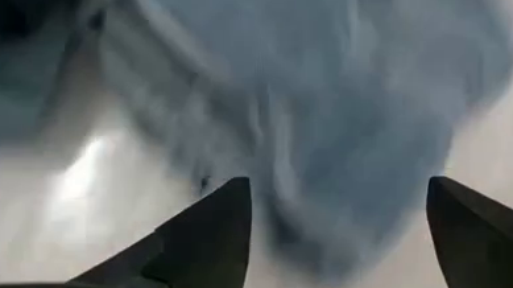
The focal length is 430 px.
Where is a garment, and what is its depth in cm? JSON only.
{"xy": [310, 120], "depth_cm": 26.7}
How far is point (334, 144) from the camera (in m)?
0.270
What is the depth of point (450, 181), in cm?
10.2
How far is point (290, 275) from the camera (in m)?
0.254
